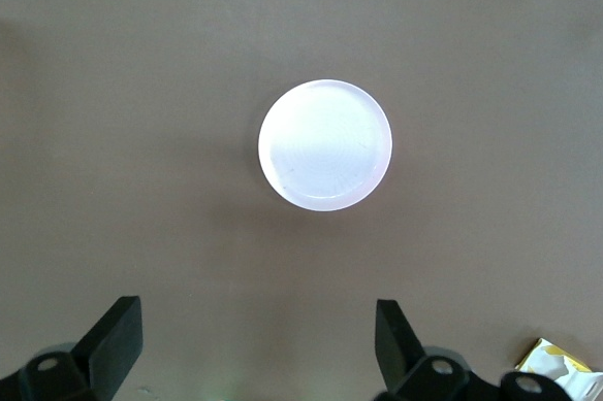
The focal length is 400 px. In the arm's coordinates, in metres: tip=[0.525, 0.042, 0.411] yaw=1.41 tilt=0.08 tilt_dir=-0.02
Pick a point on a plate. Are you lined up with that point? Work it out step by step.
Plate: at (325, 133)
Where the gripper would land: (274, 151)
Error right in the picture ~ 0.071 m
Error up in the picture ~ 0.024 m
Picture right, in the arm's axes = (cos(yaw), sin(yaw)) = (cos(1.41), sin(1.41)) = (0.160, 0.987)
Picture up, in the arm's axes = (-sin(yaw), cos(yaw)) = (-0.987, 0.160)
Move = error right * picture right + error up * picture up = 0.071 * (0.160, 0.987) + 0.024 * (-0.987, 0.160) = (-0.012, 0.074) m
Target = tip + move = (0.525, 0.042) + (-0.012, 0.074) = (0.513, 0.116) m
Length of the move = sqrt((-0.012)**2 + 0.074**2) = 0.075 m
Lined up (within 0.02 m)? 0.075 >= 0.02, so no
